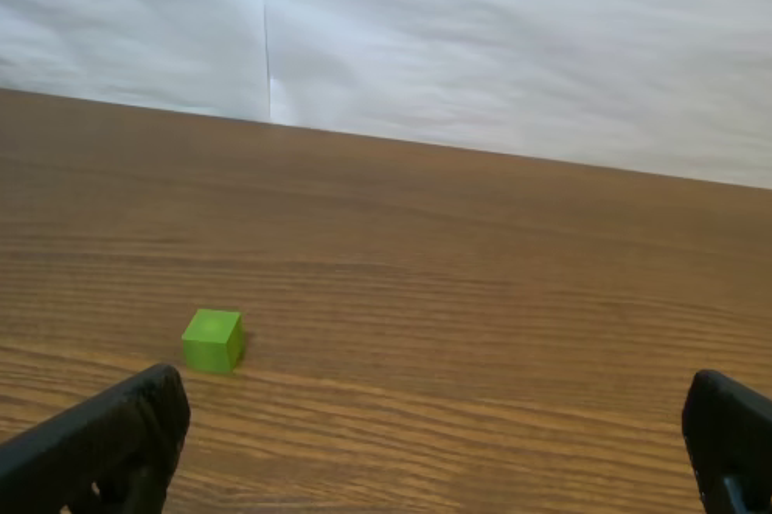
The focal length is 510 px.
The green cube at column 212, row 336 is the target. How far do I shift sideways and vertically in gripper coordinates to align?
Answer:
left by 135 millimetres and down by 120 millimetres
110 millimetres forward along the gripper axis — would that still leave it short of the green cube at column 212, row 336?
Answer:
yes
